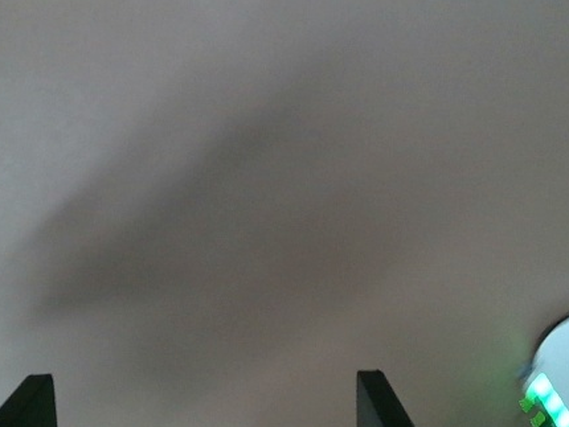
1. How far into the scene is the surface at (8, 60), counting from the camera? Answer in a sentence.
The surface at (8, 60) sits about 50.9 cm away.
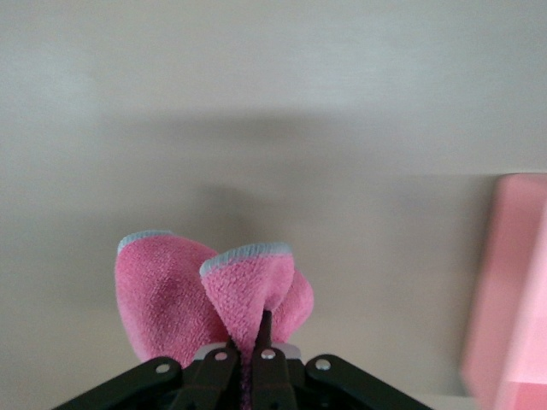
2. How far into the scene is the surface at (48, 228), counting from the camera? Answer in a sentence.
The surface at (48, 228) sits about 45.7 cm away.
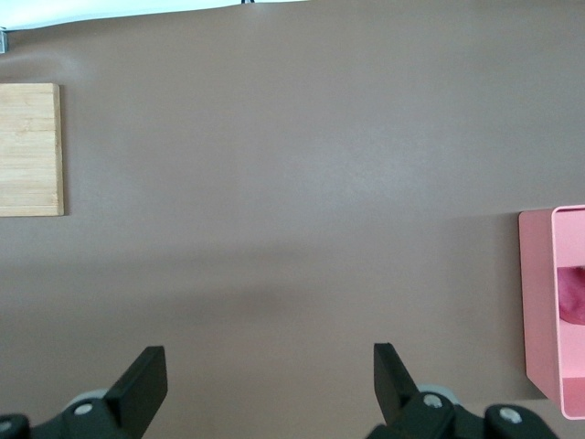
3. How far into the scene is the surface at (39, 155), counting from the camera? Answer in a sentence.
The surface at (39, 155) sits about 62.9 cm away.
